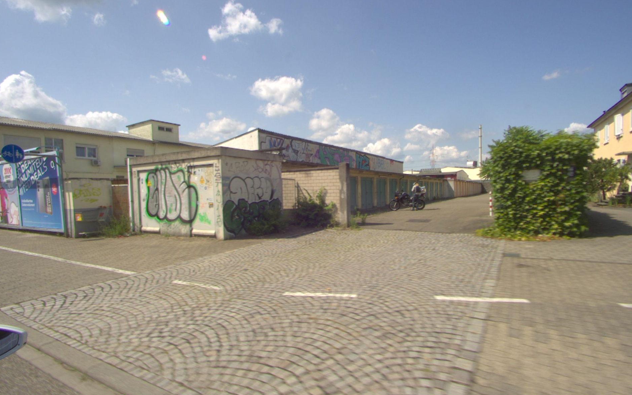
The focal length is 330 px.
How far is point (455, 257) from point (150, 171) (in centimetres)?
1023

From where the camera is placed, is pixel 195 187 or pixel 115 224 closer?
pixel 195 187

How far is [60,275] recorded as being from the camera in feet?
20.7

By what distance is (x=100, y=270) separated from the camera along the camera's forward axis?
21.9ft

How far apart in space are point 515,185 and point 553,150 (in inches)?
47.2

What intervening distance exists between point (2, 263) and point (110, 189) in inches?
221

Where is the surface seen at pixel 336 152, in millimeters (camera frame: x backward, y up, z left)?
(-28231, 3708, -1705)

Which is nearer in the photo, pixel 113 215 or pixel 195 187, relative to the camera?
pixel 195 187

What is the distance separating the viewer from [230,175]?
33.0ft

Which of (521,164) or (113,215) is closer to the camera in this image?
(521,164)

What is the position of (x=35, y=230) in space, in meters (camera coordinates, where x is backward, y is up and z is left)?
(-13.52, -1.30, 11.49)

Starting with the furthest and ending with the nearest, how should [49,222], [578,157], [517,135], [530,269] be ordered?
[517,135], [49,222], [578,157], [530,269]

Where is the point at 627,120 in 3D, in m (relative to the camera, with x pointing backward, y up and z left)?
(-21.15, 4.76, -20.10)

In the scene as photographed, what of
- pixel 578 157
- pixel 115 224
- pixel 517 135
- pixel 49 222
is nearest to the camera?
pixel 578 157

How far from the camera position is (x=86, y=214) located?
473 inches

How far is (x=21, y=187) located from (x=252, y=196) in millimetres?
10681

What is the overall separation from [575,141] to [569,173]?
37.3 inches

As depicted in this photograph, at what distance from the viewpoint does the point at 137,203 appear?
12.0 m

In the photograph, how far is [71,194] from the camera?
11.8m

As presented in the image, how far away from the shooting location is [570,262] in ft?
20.4

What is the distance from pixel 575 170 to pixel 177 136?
4115 cm

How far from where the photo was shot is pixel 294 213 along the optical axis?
12902 mm

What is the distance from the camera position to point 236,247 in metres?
8.75
